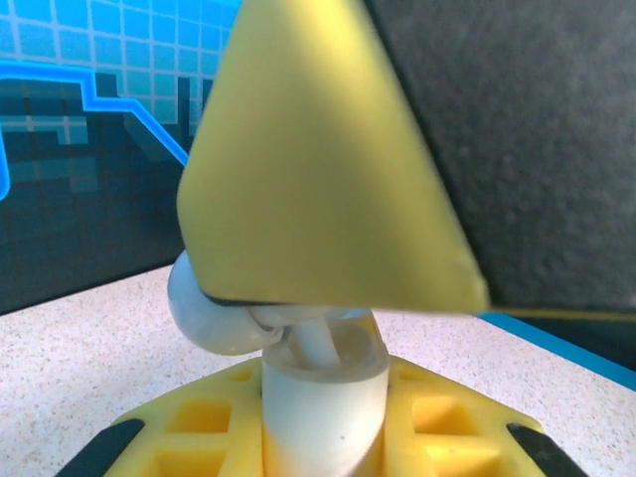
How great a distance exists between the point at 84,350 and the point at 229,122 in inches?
19.80

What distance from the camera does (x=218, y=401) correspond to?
0.07 metres

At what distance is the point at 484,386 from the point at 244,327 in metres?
0.50

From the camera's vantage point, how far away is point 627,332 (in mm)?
564

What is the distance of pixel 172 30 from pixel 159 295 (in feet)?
1.22

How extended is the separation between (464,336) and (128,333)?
0.47 metres

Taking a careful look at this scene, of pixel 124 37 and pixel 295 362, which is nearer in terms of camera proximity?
pixel 295 362

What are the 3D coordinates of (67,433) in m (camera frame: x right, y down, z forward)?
(-0.227, 0.177, 0.346)

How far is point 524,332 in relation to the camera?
62.9cm

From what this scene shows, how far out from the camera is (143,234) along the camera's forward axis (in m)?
0.60

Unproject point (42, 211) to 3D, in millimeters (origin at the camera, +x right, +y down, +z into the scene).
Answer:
(-343, -33, 476)

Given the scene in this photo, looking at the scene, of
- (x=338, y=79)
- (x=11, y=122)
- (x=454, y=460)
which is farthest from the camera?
(x=11, y=122)

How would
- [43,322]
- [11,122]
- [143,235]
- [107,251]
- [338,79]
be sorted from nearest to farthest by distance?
[338,79], [11,122], [43,322], [107,251], [143,235]

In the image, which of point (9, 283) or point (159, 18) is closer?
point (9, 283)

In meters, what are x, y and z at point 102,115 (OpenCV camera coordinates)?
(-0.277, -0.157, 0.493)

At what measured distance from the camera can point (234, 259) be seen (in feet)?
0.13

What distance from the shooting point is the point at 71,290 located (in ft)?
1.77

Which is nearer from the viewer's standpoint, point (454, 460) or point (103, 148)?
point (454, 460)

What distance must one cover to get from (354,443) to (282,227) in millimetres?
43

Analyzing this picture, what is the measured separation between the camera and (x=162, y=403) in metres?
0.07

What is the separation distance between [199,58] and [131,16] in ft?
0.35

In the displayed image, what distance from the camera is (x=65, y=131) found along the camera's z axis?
46.7 centimetres

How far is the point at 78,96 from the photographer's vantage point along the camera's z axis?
46.4 cm
